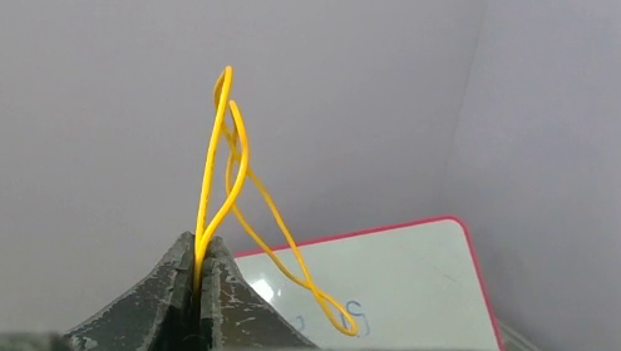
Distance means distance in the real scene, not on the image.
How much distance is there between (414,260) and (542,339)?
33.7 centimetres

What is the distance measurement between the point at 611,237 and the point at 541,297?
0.168m

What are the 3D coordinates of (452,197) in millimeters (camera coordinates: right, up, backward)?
(246, -40, -1015)

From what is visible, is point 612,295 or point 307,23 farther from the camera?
point 612,295

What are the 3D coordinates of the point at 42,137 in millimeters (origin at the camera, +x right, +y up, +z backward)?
(-271, 39, -513)

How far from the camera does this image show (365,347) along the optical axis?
728 millimetres

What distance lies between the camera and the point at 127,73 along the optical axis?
0.545m

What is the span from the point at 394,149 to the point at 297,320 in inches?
12.71

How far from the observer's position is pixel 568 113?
2.661 ft

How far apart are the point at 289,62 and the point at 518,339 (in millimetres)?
609

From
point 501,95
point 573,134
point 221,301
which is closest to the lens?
point 221,301

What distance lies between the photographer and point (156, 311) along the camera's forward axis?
0.288 feet

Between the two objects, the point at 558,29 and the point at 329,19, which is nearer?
the point at 329,19

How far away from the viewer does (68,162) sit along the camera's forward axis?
542 millimetres

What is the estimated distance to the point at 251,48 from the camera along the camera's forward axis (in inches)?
24.92

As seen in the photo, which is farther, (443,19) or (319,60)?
(443,19)

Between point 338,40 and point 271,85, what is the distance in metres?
0.110

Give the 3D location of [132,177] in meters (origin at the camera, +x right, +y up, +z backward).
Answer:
(-0.206, -0.002, -0.602)

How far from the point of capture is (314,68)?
70.8 centimetres

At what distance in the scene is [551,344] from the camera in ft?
3.107

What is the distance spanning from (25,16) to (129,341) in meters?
0.478

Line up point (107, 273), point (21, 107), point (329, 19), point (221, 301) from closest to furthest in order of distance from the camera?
point (221, 301) → point (21, 107) → point (107, 273) → point (329, 19)

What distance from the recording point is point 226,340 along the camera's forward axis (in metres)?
0.077
